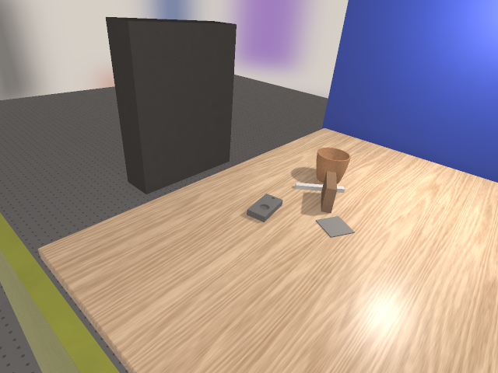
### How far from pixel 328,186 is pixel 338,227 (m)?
Roughly 0.106 m.

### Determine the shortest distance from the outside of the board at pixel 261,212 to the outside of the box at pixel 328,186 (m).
Roughly 0.104 m.

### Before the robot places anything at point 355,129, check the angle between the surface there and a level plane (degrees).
Roughly 90°.

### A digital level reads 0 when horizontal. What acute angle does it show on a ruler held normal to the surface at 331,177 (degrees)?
Roughly 90°.

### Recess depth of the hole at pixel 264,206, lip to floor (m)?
Roughly 0.005 m.

